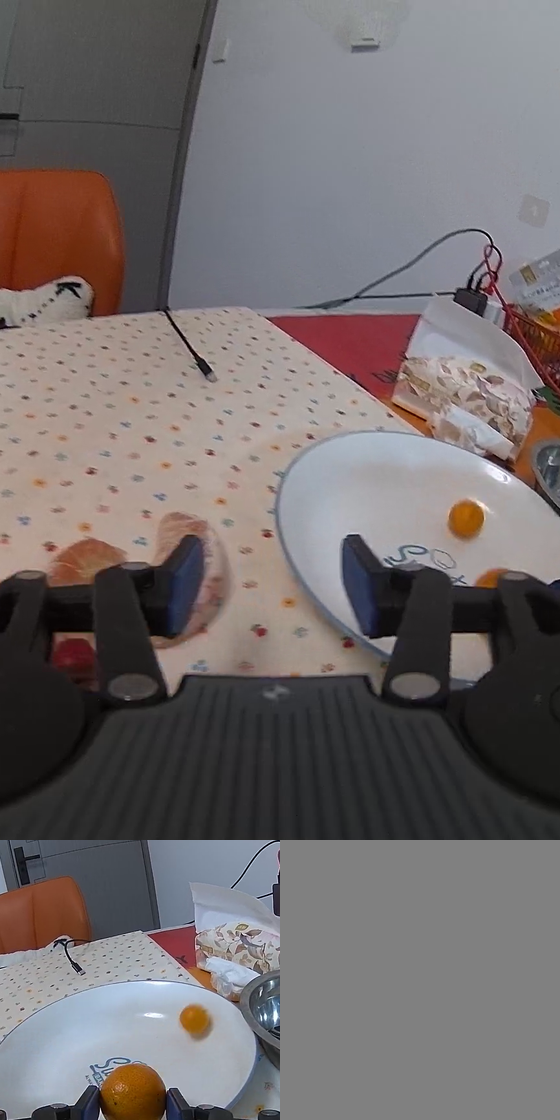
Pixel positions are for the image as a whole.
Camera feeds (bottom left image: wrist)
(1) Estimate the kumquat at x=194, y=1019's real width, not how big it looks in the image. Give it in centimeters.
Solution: Close to 2.7 centimeters.
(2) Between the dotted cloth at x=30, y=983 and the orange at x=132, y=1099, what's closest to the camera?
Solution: The orange, by the look of it.
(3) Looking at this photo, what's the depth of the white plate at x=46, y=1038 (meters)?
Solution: It's about 0.270 meters away.
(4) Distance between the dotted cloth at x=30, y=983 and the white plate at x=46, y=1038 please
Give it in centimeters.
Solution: The distance is about 23.8 centimeters.
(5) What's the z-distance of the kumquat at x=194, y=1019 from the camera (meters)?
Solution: About 0.244 meters from the camera.
